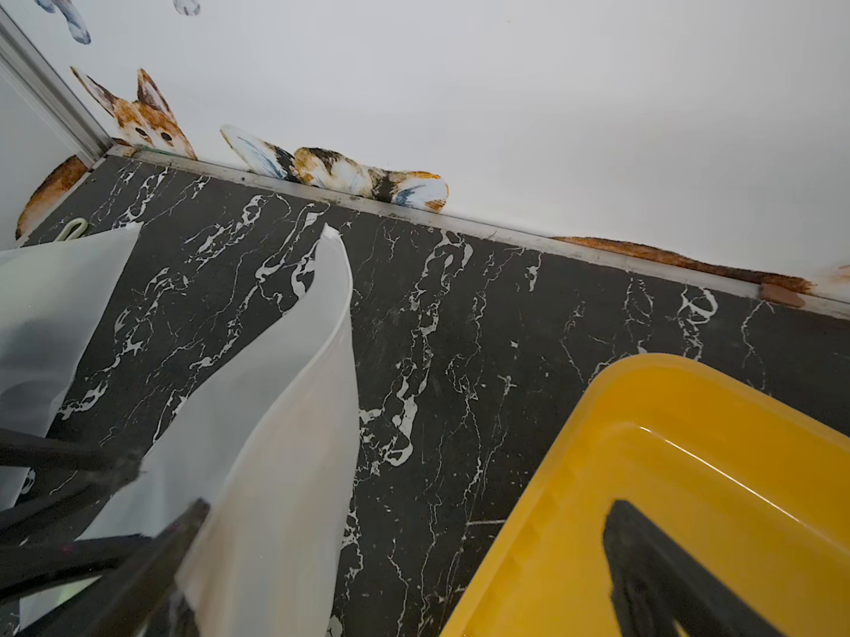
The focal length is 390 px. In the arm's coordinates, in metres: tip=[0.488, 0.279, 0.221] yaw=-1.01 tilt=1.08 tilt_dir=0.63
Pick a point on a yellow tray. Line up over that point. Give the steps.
Yellow tray: pixel (845, 545)
Going straight down, the gripper lands at: (452, 569)
Offset right in the picture ~ 0.230 m
Offset up in the picture ~ 0.010 m
Picture right, in the arm's axes = (cos(yaw), sin(yaw)) = (cos(-1.01), sin(-1.01)) = (0.532, -0.847)
Picture up, in the arm's axes = (-sin(yaw), cos(yaw)) = (0.847, 0.532)
Move = offset right * picture right + offset up * picture up = 0.230 * (0.532, -0.847) + 0.010 * (0.847, 0.532) = (0.131, -0.189) m
Goal = tip + move = (0.488, 0.279) + (0.131, -0.189) = (0.619, 0.090) m
Distance to move = sqrt(0.131**2 + (-0.189)**2) = 0.230 m
Lined up before the move (within 0.02 m)? 0.230 >= 0.02, so no
